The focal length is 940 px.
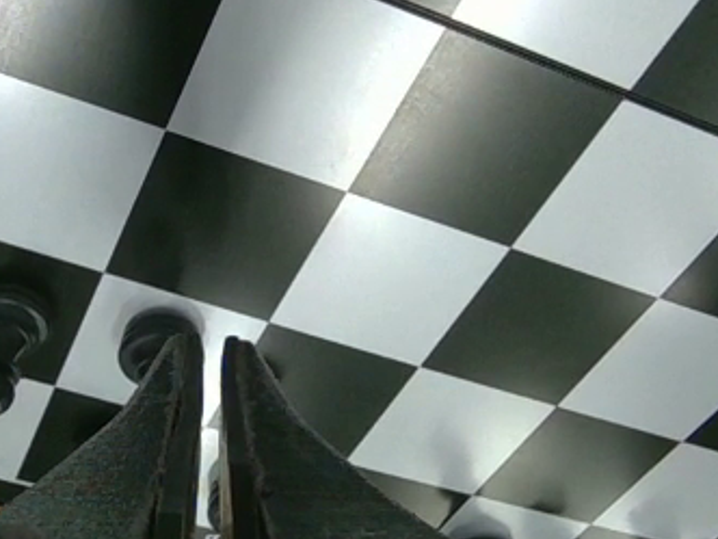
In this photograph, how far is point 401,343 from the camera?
17.9 centimetres

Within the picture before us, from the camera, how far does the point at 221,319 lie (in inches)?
6.70

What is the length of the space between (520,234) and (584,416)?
5.2 centimetres

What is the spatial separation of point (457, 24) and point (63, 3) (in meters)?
0.057

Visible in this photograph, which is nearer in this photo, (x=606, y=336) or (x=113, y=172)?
(x=113, y=172)

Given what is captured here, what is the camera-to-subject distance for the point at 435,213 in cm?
16.0

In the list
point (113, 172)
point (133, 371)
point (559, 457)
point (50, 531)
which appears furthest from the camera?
point (559, 457)

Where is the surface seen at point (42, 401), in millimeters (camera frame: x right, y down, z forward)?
(-63, 26, 179)

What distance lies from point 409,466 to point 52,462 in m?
0.076

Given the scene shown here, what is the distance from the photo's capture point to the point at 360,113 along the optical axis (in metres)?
0.145

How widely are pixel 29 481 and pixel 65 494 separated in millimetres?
123

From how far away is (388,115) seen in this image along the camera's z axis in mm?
146

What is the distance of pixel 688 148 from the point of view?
158 mm

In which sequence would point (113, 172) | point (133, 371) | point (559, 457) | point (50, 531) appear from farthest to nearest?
point (559, 457) → point (133, 371) → point (113, 172) → point (50, 531)

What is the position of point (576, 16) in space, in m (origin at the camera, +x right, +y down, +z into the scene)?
(0.031, -0.037, 0.140)

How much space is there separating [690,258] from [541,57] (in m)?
0.052

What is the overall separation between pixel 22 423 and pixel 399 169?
0.093 m

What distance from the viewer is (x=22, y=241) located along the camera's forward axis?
15.3 cm

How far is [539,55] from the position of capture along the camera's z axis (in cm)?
14.3

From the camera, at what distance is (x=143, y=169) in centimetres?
14.7

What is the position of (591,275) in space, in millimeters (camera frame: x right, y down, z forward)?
(40, 1, 173)

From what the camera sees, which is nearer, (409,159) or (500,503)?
(409,159)
